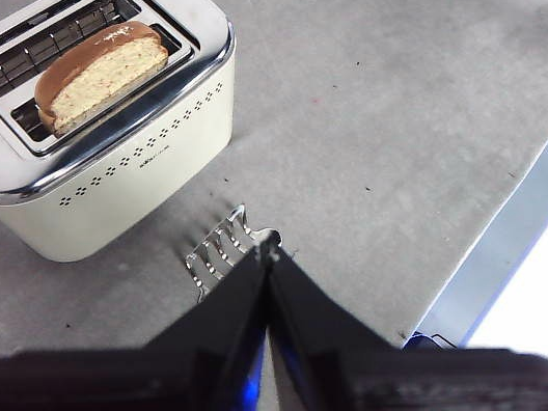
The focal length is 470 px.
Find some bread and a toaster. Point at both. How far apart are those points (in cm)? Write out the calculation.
Bread: pixel (103, 67), depth ≈ 34.2 cm
Toaster: pixel (67, 192), depth ≈ 36.1 cm
Offset across the image ≈ 9.7 cm
Depth offset = 36.1 - 34.2 = 1.9 cm
Straight-line distance = √(offset across the image² + depth offset²) = √(9.7² + 1.9²) = 9.9 cm
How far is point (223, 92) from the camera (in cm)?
44.5
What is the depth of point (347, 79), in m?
0.631
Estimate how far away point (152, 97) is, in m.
0.375
